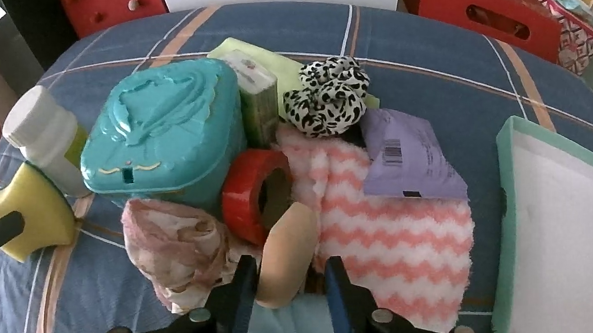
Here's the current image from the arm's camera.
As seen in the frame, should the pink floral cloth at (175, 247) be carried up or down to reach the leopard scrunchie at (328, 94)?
Up

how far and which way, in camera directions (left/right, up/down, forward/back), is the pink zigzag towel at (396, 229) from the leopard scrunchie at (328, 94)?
3 centimetres right, 8 centimetres down and 3 centimetres back

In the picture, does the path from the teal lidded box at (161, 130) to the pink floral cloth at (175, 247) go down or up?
Down

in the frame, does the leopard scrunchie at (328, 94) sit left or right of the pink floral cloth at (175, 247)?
Right

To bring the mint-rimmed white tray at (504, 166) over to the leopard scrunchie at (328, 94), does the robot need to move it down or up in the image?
Up

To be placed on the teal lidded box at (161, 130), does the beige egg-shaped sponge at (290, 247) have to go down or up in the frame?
Up

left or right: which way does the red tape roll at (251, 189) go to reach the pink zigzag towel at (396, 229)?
Right

